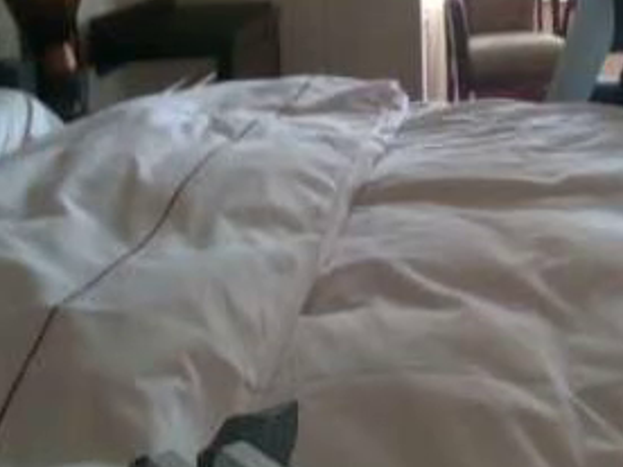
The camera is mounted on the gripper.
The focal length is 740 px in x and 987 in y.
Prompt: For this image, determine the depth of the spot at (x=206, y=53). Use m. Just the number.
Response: 2.590

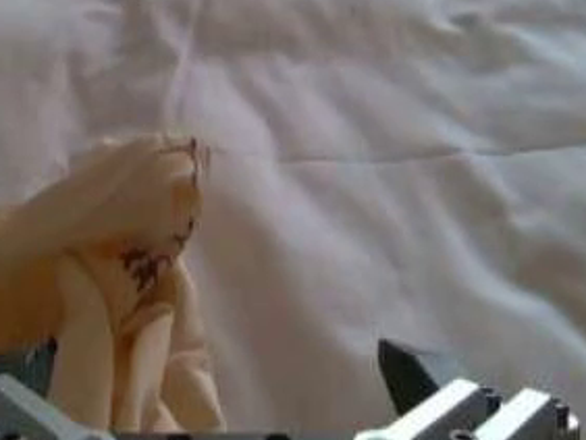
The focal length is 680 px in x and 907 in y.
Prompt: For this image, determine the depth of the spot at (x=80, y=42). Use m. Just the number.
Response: 0.624

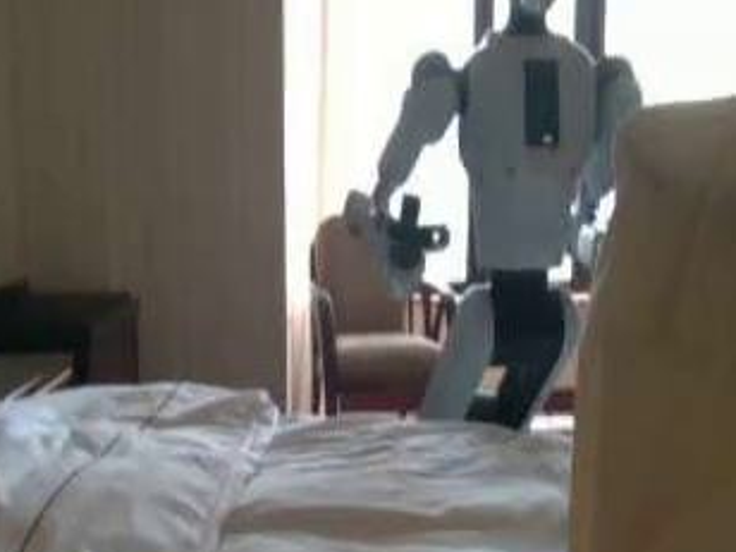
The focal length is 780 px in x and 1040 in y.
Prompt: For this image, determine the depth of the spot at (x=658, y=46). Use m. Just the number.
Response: 4.633

